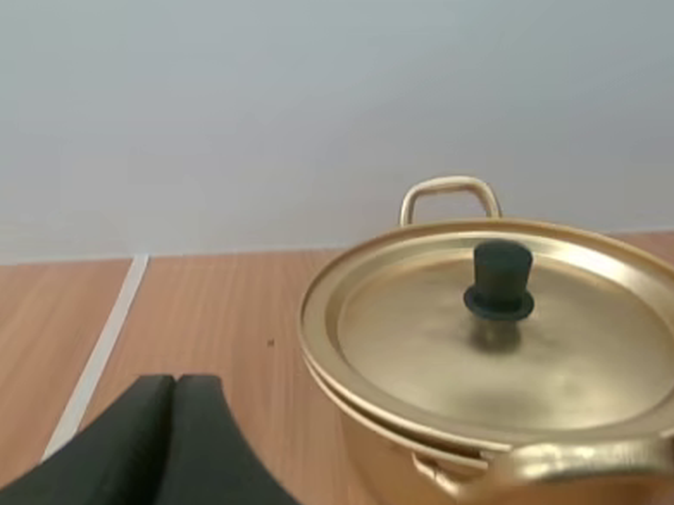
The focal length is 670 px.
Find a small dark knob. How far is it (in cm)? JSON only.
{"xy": [500, 297], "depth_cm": 26.8}
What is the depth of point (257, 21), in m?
0.429
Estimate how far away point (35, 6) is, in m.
0.435
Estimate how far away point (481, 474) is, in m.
0.212
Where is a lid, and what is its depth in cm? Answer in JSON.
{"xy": [488, 333], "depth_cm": 26.2}
